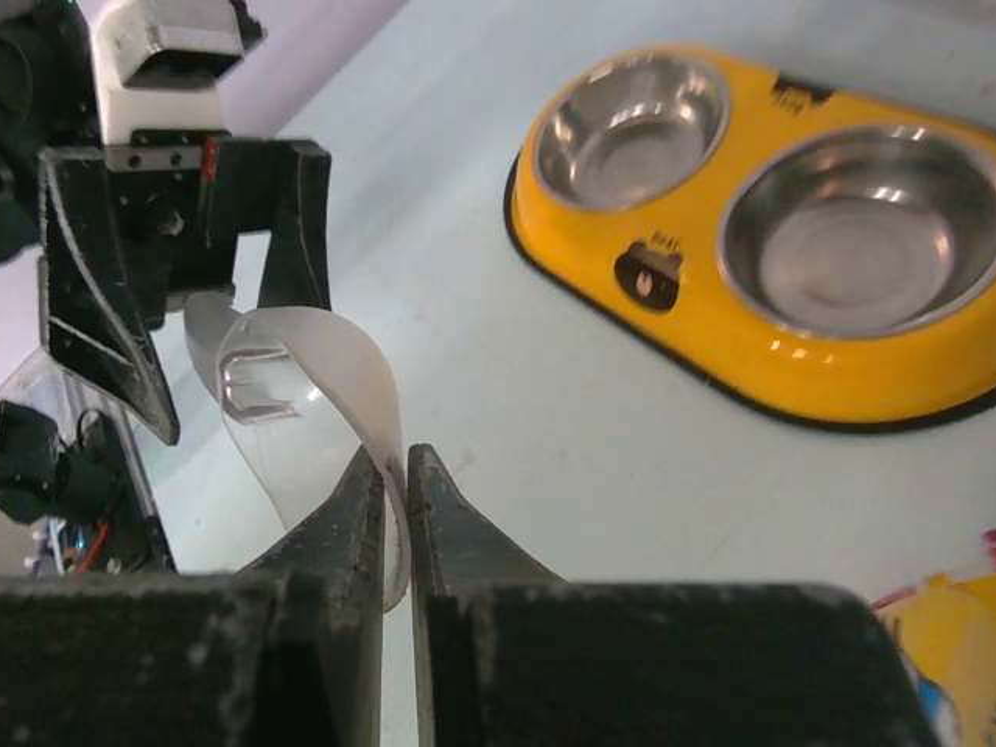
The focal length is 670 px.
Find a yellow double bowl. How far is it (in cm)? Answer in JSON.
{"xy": [799, 226], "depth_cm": 42.1}
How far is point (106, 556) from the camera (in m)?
0.629
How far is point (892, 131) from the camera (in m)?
0.384
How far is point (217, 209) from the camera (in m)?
0.328
